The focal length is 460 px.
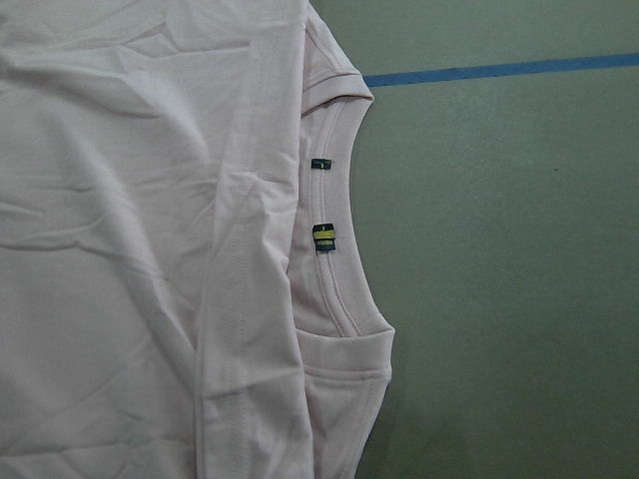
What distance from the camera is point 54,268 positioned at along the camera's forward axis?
271 millimetres

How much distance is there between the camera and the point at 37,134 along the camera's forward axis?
1.047 ft

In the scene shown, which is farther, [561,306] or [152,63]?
[152,63]

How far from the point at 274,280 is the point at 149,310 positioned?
2.80 inches

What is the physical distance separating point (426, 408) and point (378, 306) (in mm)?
54

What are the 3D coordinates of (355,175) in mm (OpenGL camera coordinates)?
(21, 38, -278)

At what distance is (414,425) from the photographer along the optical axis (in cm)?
21.4

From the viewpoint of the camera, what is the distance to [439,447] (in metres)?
0.209

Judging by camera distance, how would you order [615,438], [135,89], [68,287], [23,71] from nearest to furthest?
1. [615,438]
2. [68,287]
3. [135,89]
4. [23,71]

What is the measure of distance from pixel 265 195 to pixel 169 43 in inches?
6.44

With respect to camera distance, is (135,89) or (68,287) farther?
(135,89)

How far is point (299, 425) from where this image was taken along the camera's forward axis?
218 millimetres

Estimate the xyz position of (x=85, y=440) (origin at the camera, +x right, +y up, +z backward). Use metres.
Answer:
(-0.116, -0.100, -0.226)

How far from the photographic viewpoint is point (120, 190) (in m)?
0.289

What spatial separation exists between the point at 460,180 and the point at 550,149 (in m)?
0.057

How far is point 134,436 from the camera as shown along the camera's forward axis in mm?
225

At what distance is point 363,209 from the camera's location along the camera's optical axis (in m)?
0.267

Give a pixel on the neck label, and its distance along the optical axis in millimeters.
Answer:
(323, 237), 260 millimeters
